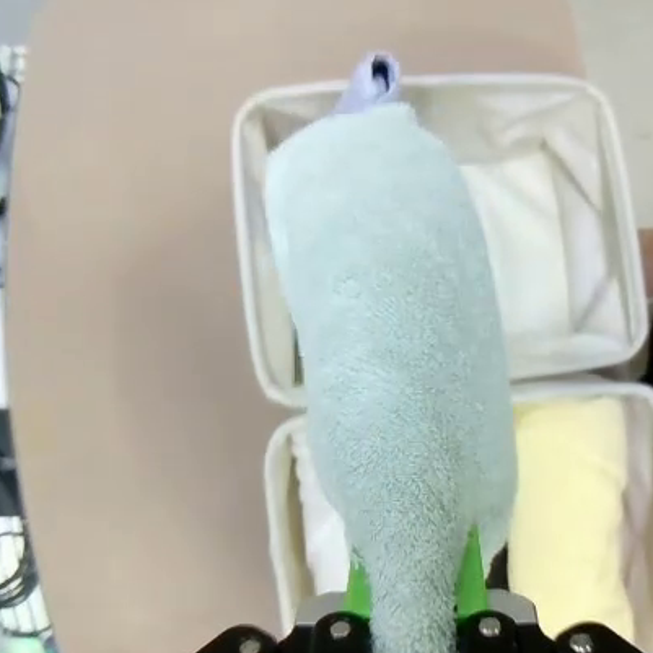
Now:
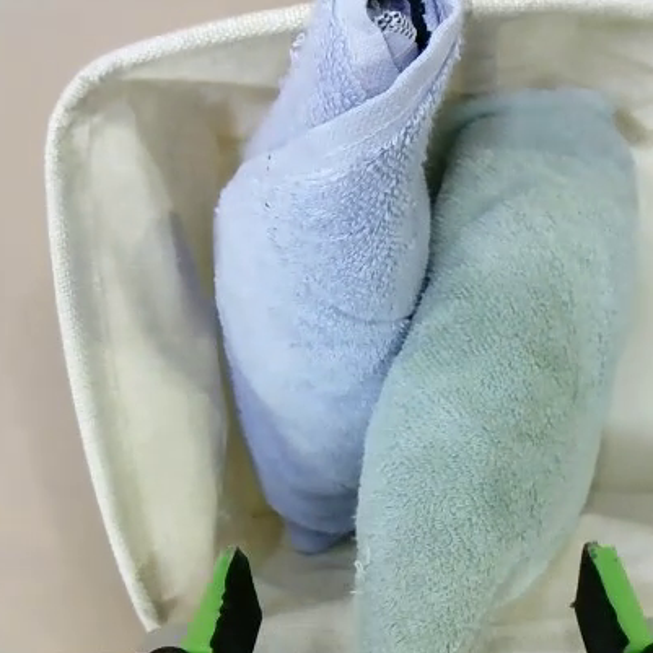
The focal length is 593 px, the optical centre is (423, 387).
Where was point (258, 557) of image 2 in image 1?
hidden
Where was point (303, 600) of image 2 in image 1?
hidden
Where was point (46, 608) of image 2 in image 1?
[102, 513]
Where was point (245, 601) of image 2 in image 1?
on the gripper
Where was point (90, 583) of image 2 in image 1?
[148, 478]
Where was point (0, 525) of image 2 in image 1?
[71, 444]
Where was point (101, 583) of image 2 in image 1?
[158, 476]
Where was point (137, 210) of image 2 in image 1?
[260, 172]
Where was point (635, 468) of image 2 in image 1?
[521, 339]
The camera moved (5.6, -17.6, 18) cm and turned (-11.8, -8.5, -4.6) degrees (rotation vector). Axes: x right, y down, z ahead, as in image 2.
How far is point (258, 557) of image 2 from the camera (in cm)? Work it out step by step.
Match in image 1: hidden, so can't triangulate
Estimated depth ≈ 26.6 cm
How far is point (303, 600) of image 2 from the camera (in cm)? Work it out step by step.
Match in image 1: hidden, so can't triangulate
Estimated depth ≈ 22.4 cm
